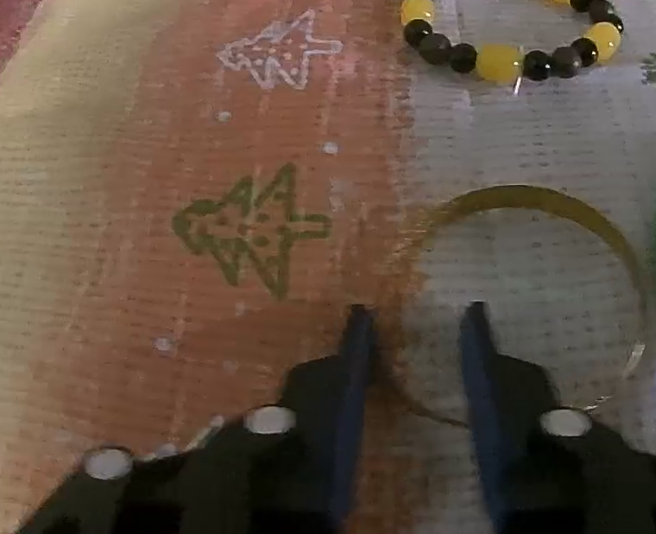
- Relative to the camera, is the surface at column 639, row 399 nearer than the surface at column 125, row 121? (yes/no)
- yes
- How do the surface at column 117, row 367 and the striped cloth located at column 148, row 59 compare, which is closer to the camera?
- the surface at column 117, row 367
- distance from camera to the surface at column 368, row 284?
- around 12.5 cm
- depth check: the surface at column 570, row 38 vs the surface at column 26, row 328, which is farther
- the surface at column 570, row 38
